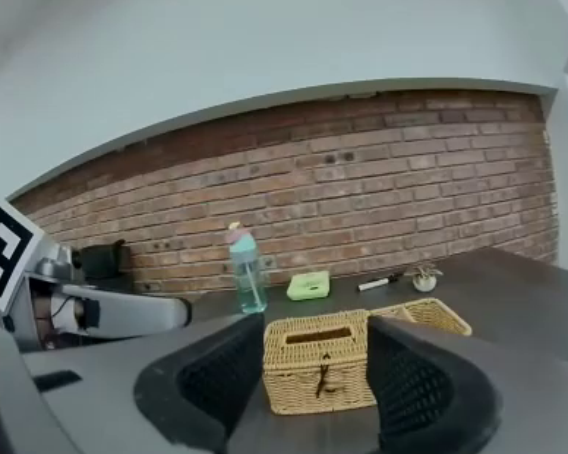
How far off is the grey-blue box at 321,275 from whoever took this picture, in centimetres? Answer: Not in frame
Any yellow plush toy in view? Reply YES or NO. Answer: NO
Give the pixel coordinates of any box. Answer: 319,362
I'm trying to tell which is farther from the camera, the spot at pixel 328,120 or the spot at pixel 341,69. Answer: The spot at pixel 328,120
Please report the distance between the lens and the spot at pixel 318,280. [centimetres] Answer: 74 cm
